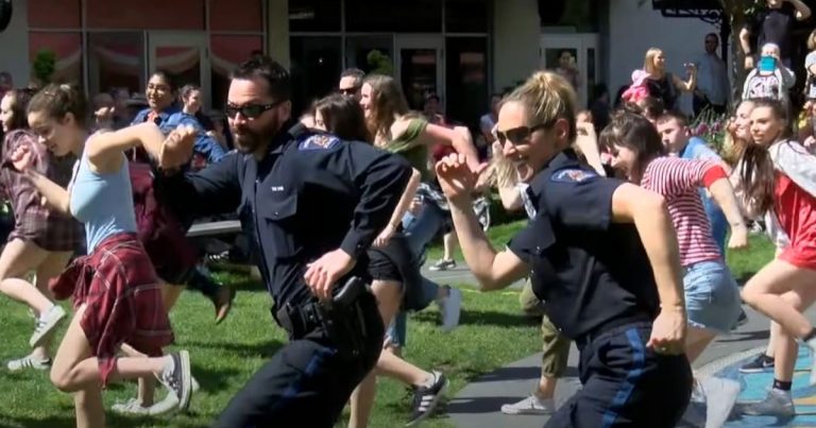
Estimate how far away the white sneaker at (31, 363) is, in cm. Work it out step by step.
Edges: (6, 363), (50, 362)
True span across the line of sight ≈ 25.7 cm
Span in the image = sqrt((50 - 6)^2 + (363 - 362)^2) = 44 px
Focal length ≈ 1530 px
Distance = focal length * true span / span in the image = 1530 * 25.7 / 44 = 893.7 cm
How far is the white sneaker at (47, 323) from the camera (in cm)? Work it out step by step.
Edges: (62, 306), (29, 344)
True span across the line of sight ≈ 28.4 cm
Span in the image = sqrt((62 - 29)^2 + (344 - 306)^2) = 50 px
Distance = focal length * true span / span in the image = 1530 * 28.4 / 50 = 869.0 cm
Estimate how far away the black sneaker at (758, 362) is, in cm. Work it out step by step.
Edges: (738, 368), (774, 365)
True span across the line of sight ≈ 21.0 cm
Span in the image = sqrt((774 - 738)^2 + (368 - 365)^2) = 36 px
Distance = focal length * true span / span in the image = 1530 * 21.0 / 36 = 892.5 cm
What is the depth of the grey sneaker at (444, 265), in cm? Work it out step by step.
Edges: (428, 267), (456, 264)
True span across the line of sight ≈ 26.2 cm
Span in the image = sqrt((456 - 428)^2 + (267 - 264)^2) = 28 px
Distance = focal length * true span / span in the image = 1530 * 26.2 / 28 = 1431.6 cm
